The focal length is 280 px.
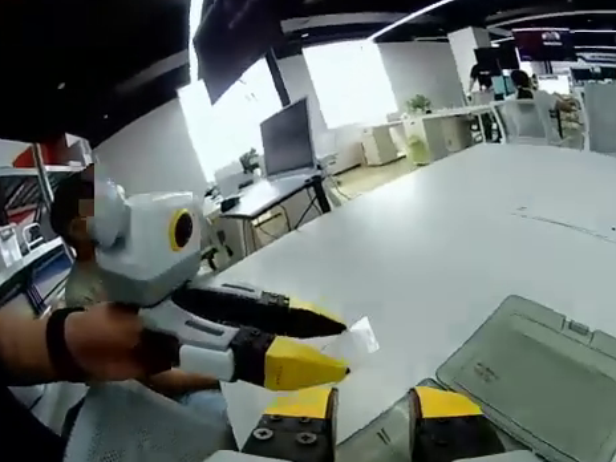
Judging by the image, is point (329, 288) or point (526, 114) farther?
point (526, 114)

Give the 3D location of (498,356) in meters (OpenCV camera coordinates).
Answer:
(0.157, 0.104, 0.176)

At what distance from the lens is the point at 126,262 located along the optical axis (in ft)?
0.461

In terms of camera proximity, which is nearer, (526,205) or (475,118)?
(526,205)

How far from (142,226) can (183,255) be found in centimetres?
4.0

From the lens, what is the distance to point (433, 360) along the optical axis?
242mm

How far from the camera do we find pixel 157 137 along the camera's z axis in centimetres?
360.2

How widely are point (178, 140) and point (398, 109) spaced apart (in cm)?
401.9

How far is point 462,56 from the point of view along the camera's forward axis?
4664mm

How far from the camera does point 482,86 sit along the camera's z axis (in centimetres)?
325.2

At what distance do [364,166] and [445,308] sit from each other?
494.7cm

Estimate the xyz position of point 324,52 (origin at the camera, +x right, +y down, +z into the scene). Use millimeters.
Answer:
(134, -3263, 4352)

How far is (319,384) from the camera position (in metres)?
0.140

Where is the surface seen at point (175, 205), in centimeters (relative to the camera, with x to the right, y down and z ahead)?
(-8.7, -1.8, 16.8)

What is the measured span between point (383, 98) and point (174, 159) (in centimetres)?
383.4

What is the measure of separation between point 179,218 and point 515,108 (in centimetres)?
231.0

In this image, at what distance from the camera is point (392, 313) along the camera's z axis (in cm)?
33.5

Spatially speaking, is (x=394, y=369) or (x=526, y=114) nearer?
(x=394, y=369)

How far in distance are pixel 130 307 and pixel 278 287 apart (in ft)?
1.266

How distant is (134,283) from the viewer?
142mm

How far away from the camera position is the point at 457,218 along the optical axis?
496 millimetres

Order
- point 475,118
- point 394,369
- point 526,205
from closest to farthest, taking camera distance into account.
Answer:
point 394,369 < point 526,205 < point 475,118

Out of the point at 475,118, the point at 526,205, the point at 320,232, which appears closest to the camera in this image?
the point at 526,205
